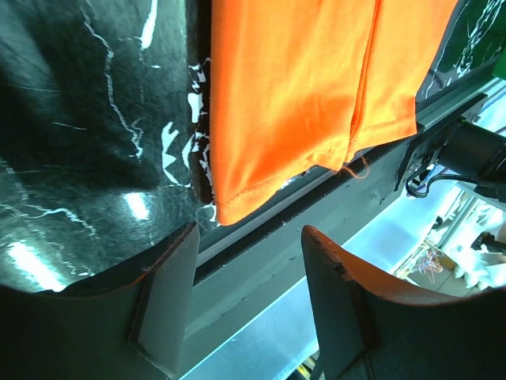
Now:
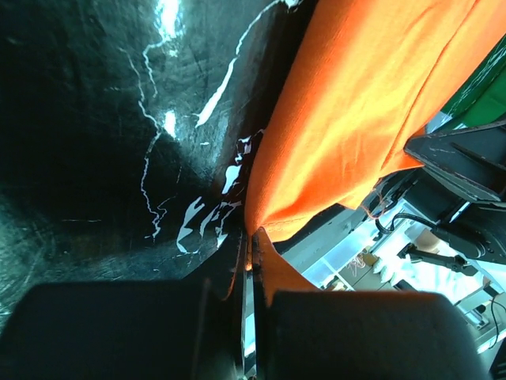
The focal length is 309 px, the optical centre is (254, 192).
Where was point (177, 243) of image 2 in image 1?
[164, 170]
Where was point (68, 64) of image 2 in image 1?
out of view
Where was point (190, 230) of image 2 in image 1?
[174, 158]
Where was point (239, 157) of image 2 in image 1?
[196, 85]
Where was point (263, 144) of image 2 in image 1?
[213, 70]
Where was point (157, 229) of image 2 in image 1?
[139, 149]
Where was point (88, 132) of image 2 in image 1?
[53, 45]
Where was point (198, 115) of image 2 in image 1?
[140, 39]
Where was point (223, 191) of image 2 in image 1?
[193, 120]
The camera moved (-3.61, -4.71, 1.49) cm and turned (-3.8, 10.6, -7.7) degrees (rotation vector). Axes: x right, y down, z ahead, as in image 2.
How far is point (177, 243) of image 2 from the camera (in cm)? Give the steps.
Same point in image 1: (164, 170)
Lens distortion: small
Corrected for the turn = (164, 170) rotated by (3.8, -10.6, 7.7) degrees = (102, 130)
Shift in y = 130 − 243 = -113 px
Pixels from centre = 130 − 192 = -62 px
Depth = (focal length × move down − pixels from centre × move ahead) / shift = (309 × (-4.71) − (-62) × 1.49) / (-113) = (-1455.39 − (-92.38)) / (-113) = -1363.01 / (-113) = 12.1 cm
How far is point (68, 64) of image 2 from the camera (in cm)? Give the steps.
Same point in image 1: out of view, so can't triangulate
Estimated depth ≈ 5.1 cm
